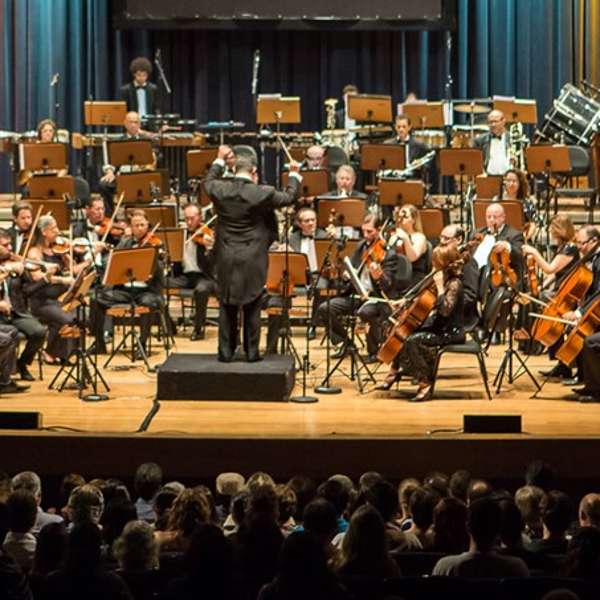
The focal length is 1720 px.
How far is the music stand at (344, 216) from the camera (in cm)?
1315.6
